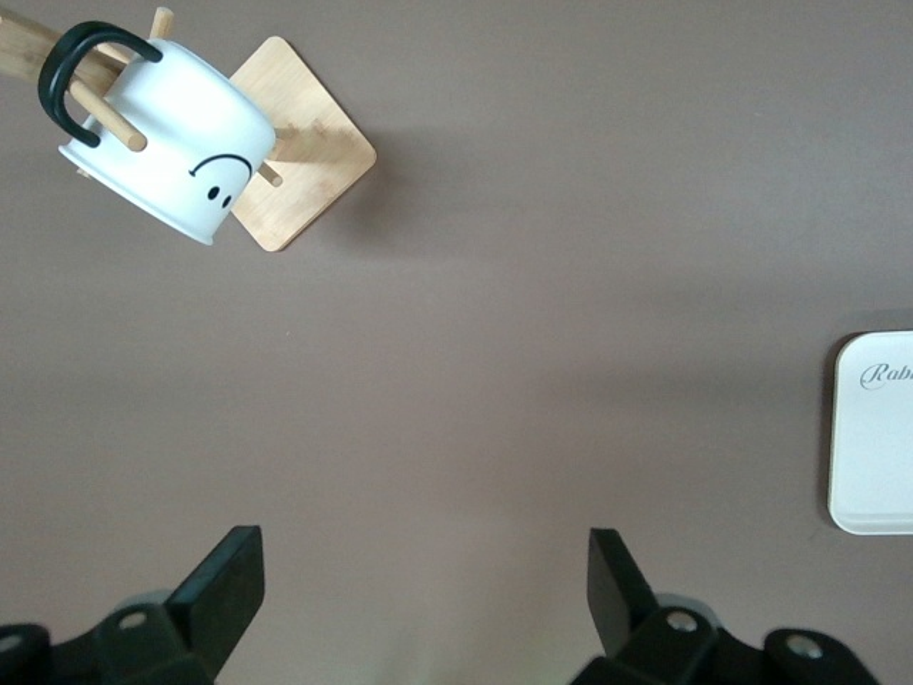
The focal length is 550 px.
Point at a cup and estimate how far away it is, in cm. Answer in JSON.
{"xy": [210, 139], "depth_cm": 31.3}
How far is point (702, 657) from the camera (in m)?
0.10
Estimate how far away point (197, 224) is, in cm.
33.2
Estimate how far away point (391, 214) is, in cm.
58.7
